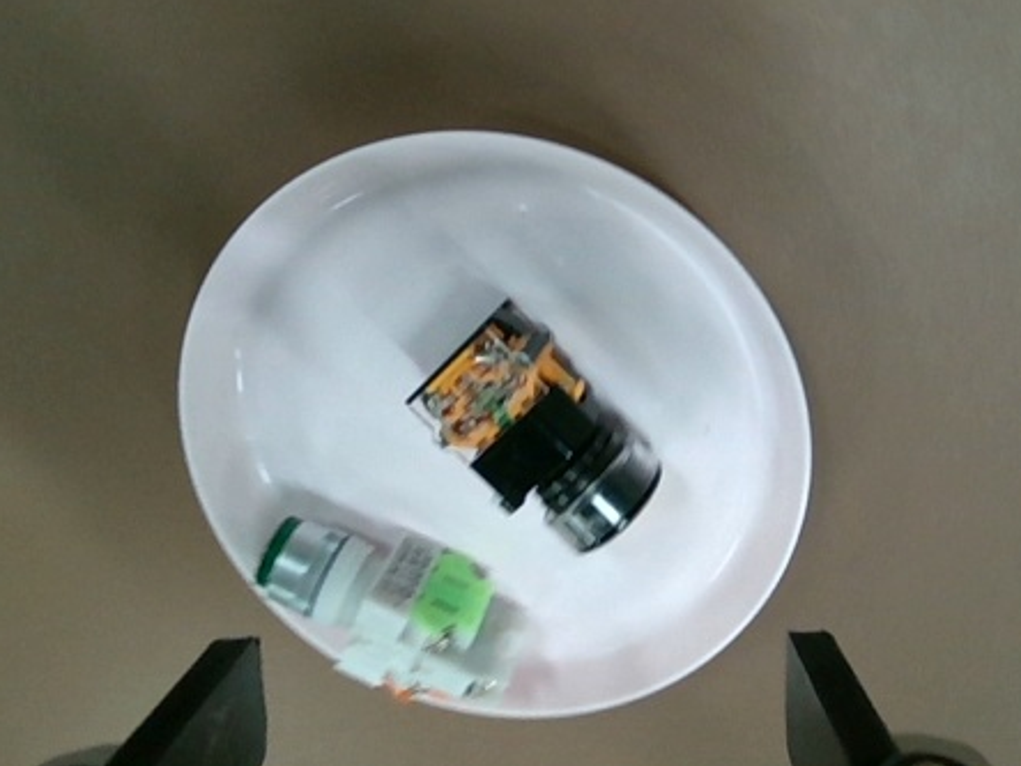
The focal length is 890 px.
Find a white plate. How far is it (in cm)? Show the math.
Position in the image: (364, 270)
Edges: (227, 246), (774, 586)
Span in pixels = √((774 - 227)² + (586 - 246)²) = 644 px
True span ≈ 18.4 cm
Depth = focal length · true span / span in pixels = 890 · 18.4 / 644 = 25.4 cm
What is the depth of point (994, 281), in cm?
23.8
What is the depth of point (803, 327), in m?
0.249
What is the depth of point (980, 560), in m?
0.265
